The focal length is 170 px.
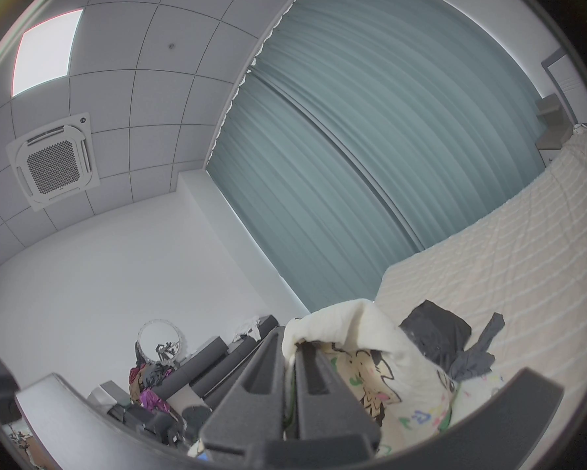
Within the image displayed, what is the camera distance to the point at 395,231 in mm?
1313

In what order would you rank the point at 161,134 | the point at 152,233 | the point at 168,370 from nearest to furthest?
the point at 168,370 → the point at 161,134 → the point at 152,233

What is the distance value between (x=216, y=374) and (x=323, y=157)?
2.249m

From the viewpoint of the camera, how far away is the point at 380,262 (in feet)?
4.846

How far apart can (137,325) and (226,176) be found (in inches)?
85.88

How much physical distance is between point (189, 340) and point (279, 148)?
230.3cm

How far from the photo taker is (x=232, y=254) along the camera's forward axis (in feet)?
6.669

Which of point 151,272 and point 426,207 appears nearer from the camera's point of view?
point 426,207

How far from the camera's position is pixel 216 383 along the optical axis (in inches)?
46.52

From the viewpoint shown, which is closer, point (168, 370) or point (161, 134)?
point (168, 370)

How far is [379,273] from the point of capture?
1518 millimetres

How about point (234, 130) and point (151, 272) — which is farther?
point (234, 130)

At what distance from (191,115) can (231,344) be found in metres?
2.737

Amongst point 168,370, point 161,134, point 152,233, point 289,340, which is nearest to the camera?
point 289,340

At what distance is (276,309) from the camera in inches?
78.26

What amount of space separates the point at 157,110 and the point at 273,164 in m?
1.412

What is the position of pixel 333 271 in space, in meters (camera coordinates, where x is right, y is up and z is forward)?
(0.442, -0.399, 1.811)

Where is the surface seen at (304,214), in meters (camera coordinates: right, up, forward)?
(0.114, 0.213, 1.775)

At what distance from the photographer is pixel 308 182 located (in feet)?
5.313

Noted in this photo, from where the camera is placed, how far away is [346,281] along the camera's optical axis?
1.758m

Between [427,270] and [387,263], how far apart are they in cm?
62.2

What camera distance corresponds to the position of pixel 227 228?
2.195m

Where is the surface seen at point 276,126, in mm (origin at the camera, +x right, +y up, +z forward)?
(-159, 1115, 1568)
